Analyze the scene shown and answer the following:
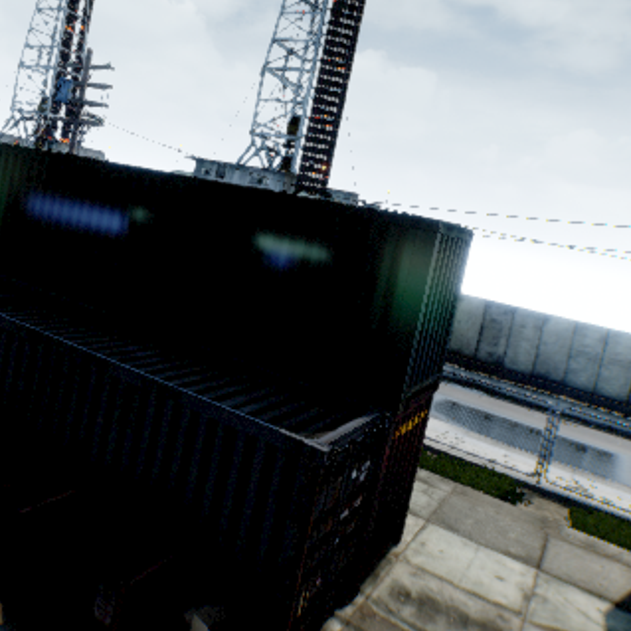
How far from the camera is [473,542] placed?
45.8 feet

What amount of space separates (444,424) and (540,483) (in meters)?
3.86

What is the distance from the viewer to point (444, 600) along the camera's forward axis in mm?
11541

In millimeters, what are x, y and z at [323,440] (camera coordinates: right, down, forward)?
(16, 1468, 8237)

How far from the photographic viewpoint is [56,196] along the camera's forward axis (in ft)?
42.7

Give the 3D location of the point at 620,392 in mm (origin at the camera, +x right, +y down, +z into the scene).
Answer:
(12348, 2866, 30115)

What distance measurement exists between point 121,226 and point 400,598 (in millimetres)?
8201

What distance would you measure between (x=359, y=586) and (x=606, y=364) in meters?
22.5

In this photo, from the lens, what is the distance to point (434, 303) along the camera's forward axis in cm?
1085

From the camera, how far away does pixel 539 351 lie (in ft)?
102

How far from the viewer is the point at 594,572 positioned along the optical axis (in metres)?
14.2

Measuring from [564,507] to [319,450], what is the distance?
12.0 m

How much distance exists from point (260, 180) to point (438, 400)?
778 inches

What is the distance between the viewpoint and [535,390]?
31.0 m

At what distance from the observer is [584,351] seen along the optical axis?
30.5m

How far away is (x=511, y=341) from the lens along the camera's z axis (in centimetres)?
3156

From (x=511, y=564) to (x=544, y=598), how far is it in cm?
96

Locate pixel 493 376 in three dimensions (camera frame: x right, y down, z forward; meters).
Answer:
(7.81, 2.49, 31.83)
